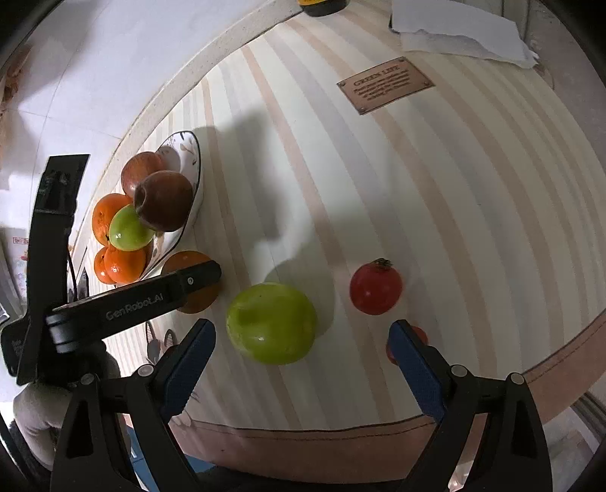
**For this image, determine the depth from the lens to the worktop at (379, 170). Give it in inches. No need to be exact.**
6 in

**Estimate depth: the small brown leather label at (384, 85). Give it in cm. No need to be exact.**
15 cm

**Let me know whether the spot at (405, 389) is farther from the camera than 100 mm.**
Yes

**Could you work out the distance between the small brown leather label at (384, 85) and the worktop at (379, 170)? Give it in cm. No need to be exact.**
8 cm

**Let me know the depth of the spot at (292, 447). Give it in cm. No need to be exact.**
16 cm

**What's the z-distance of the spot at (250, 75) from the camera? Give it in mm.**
217 mm

